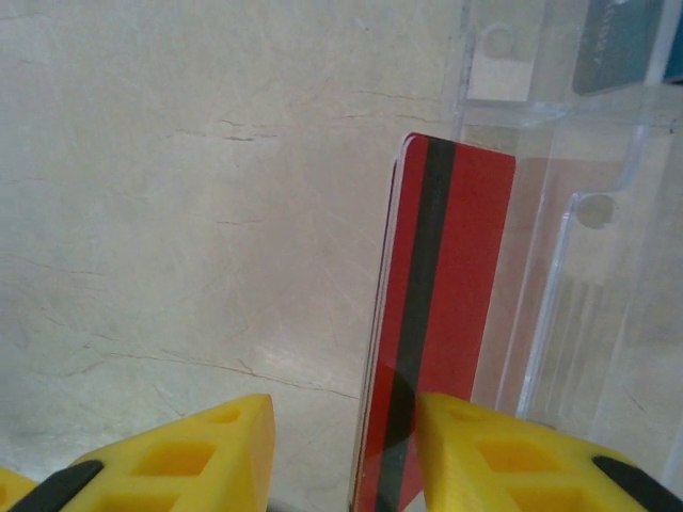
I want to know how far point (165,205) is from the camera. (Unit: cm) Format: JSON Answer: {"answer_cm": 14.4}
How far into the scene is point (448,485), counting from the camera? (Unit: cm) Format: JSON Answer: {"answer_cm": 6.6}
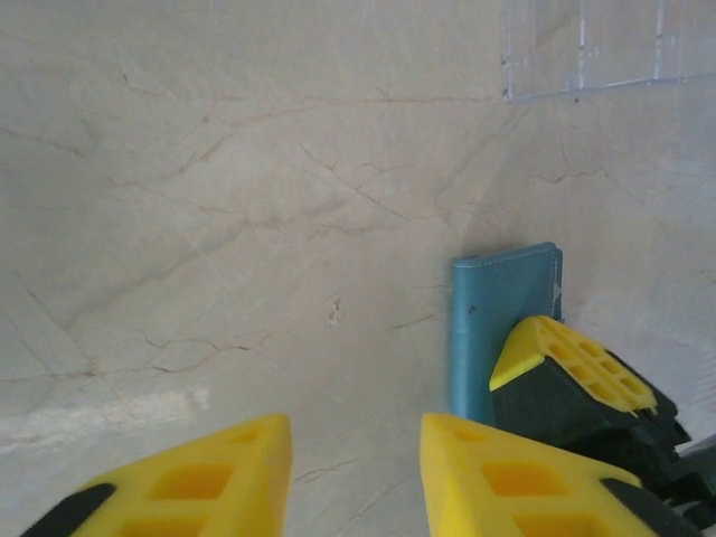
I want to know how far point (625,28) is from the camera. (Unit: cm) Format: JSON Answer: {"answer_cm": 26.1}
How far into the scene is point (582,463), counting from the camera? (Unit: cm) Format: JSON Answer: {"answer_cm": 6.7}
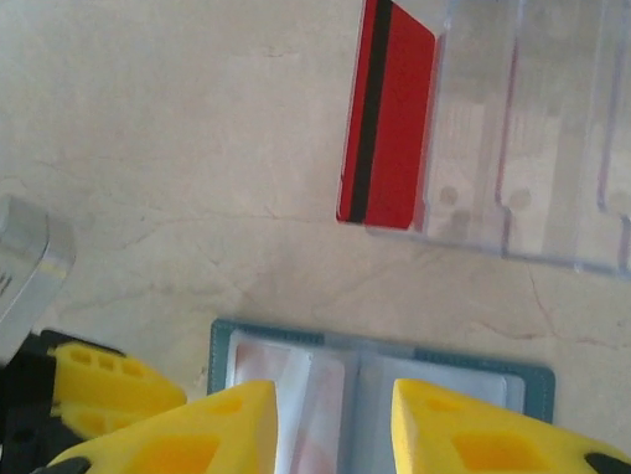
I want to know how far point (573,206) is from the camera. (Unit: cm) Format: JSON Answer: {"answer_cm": 19.9}
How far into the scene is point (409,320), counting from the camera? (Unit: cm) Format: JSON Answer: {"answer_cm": 22.0}
